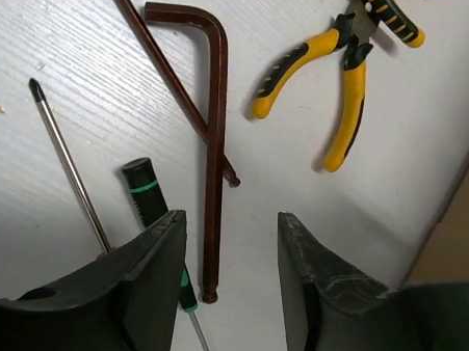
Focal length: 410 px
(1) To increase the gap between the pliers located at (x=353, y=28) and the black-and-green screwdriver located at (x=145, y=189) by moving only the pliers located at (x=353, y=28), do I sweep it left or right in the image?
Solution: right
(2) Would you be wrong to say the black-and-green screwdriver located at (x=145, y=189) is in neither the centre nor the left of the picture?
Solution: yes
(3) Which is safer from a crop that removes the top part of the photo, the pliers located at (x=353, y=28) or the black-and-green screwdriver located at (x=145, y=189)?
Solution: the black-and-green screwdriver
